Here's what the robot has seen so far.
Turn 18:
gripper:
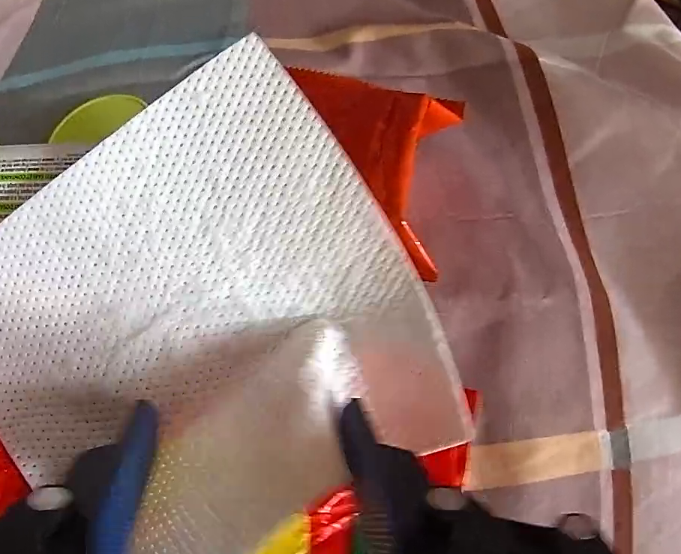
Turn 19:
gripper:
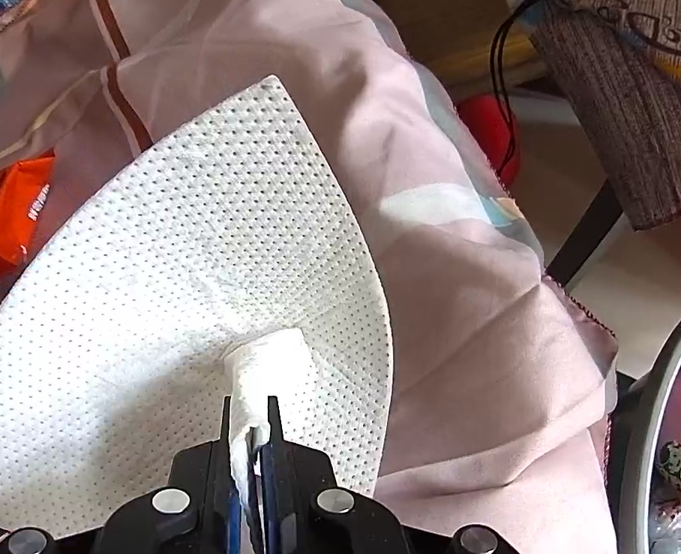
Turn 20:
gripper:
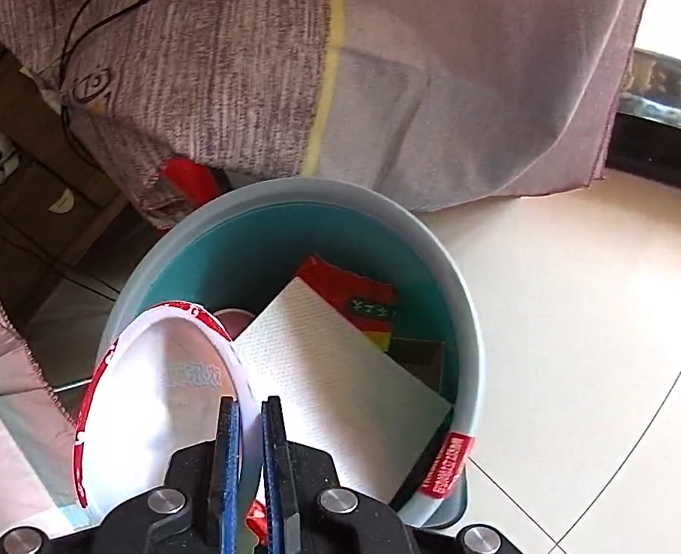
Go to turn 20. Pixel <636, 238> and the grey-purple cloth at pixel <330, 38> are 59.8 centimetres apart.
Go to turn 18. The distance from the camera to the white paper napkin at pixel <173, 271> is 11.2 centimetres.
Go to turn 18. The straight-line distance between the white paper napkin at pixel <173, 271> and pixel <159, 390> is 3.1 centimetres.
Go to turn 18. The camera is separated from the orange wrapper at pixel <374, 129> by 15.2 centimetres.
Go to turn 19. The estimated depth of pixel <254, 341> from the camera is 12.1 centimetres.
